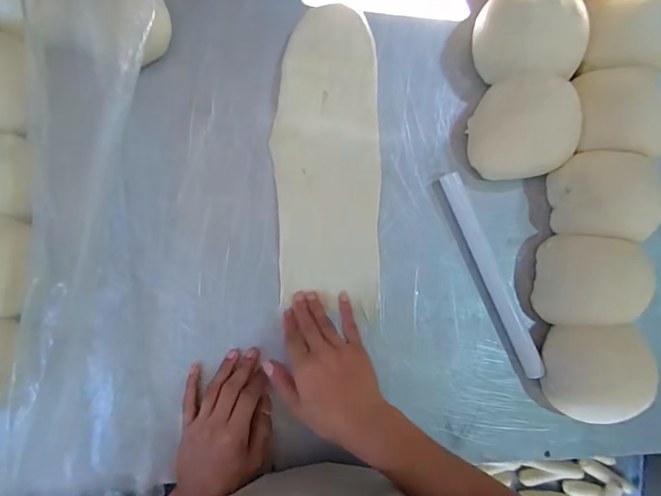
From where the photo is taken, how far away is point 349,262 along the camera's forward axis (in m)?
0.461

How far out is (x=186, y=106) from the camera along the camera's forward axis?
0.447m

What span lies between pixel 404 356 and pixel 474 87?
1.075 feet

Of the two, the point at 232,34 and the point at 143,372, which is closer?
the point at 143,372

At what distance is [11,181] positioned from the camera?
37.8cm

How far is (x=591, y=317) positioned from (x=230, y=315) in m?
0.410

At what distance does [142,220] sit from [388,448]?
0.334 meters

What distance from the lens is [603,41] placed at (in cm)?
47.3

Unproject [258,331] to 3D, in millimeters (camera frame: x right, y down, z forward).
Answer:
(-81, 92, 447)

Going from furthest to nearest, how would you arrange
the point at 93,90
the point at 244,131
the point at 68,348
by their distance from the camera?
1. the point at 244,131
2. the point at 68,348
3. the point at 93,90

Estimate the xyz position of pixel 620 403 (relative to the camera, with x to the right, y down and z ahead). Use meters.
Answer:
(0.318, 0.170, 0.451)

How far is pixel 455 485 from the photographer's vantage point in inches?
13.02

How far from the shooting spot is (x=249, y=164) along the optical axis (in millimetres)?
454

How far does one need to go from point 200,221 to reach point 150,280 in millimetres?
84

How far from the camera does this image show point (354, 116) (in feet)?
1.525

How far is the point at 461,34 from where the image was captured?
48.6 cm

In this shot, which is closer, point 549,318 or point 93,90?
point 93,90

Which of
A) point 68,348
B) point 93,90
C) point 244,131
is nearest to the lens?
point 93,90

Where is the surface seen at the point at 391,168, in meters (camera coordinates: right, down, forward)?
(0.071, -0.093, 0.474)

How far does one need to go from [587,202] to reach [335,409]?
0.365 m

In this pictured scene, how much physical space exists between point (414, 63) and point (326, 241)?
24.0 centimetres

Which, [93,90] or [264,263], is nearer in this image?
[93,90]

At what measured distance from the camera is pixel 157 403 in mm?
418
